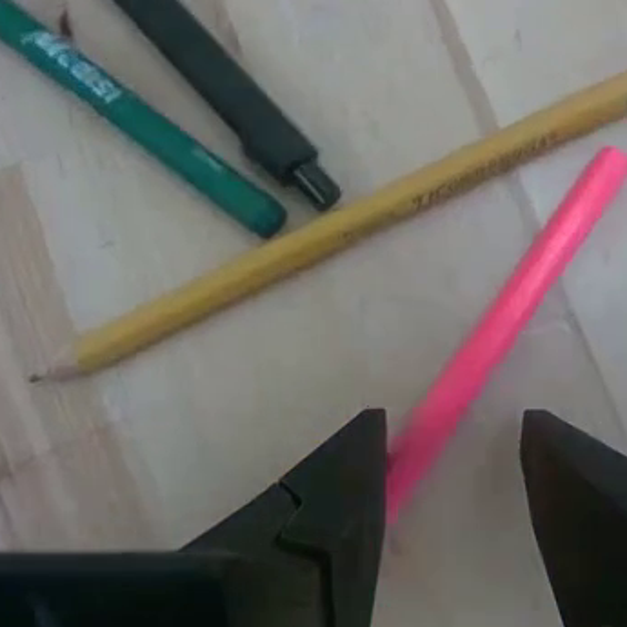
(1) If a text caption were centered exactly between the pink crayon at (517, 328) and the green crayon at (117, 111), on which side of the caption would the green crayon at (117, 111) be: right or left?
Solution: left
(2) Sweeping a sheet leftward across the whole view, which ends up covered last: the yellow pencil at (417, 191) or the pink crayon at (517, 328)?
Solution: the yellow pencil
(3) Which gripper side, right or left, should face away from the green crayon at (117, 111) for a sideways push, as the camera sees it?
Solution: right
(4) Sliding the camera sideways to get the yellow pencil at (417, 191) out of the shot quickest, which way should it move, left or right?
Solution: left
